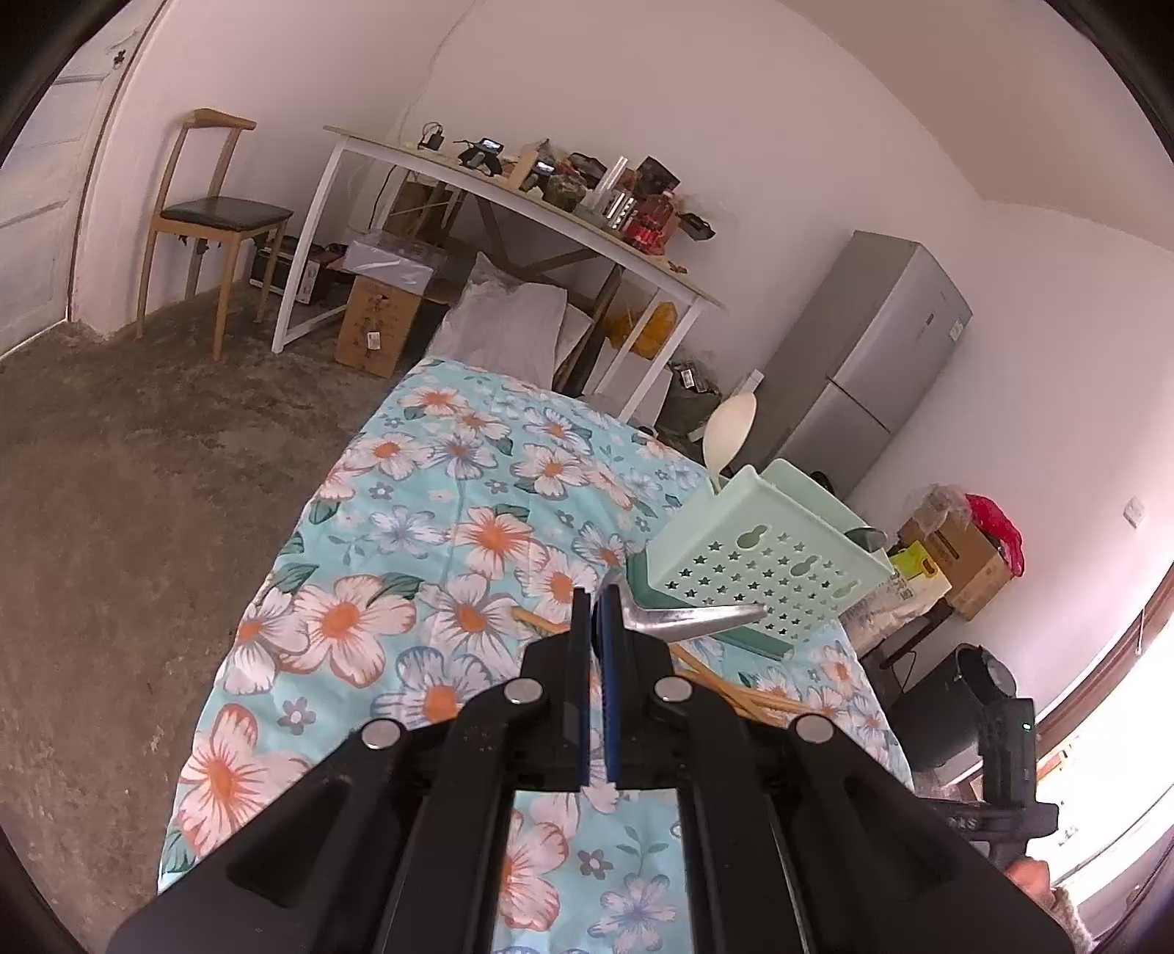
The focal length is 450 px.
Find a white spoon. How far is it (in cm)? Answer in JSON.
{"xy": [727, 428], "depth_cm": 27.7}
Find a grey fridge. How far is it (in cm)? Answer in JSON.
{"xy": [866, 349], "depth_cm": 167.1}
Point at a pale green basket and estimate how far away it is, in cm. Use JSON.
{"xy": [768, 541], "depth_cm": 28.4}
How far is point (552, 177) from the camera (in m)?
1.12
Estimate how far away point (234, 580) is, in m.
0.57
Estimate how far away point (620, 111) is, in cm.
155.3
